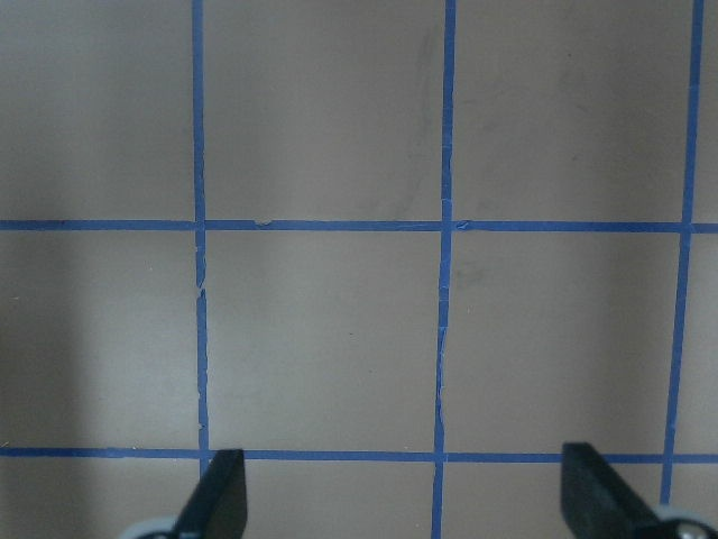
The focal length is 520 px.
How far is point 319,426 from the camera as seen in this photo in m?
0.539

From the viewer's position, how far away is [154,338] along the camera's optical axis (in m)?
0.530

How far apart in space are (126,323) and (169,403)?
0.306 ft

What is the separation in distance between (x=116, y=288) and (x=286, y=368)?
7.49 inches

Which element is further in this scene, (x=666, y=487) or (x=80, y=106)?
(x=666, y=487)

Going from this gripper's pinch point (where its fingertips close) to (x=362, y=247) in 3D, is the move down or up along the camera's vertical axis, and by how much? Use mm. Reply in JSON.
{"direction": "up", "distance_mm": 82}

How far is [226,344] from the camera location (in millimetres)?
531

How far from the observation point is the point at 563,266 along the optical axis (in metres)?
0.519

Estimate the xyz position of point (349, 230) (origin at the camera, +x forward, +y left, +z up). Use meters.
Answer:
(0.517, 0.011, 0.040)

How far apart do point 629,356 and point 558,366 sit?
73 mm

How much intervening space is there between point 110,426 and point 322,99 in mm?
398

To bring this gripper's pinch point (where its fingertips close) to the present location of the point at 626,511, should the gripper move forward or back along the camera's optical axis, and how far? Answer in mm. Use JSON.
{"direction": "back", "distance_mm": 50}

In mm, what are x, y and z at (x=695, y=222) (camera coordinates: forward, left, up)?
(512, -330, 48)

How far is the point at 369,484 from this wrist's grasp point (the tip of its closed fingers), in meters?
0.419

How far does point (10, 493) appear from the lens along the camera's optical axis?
55.0cm

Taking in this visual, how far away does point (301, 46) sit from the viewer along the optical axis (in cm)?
49.9

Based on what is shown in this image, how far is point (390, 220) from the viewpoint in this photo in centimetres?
51.6

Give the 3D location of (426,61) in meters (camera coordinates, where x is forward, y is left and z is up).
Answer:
(0.499, -0.064, 0.202)

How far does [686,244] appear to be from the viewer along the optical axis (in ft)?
1.688

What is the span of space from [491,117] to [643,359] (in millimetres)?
288

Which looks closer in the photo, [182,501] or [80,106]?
[80,106]

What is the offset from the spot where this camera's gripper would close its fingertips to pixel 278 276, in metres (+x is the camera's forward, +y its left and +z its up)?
(0.362, 0.094, 0.052)

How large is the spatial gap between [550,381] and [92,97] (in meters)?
0.536

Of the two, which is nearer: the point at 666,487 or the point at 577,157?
the point at 577,157

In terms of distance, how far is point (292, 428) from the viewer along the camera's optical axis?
540 mm
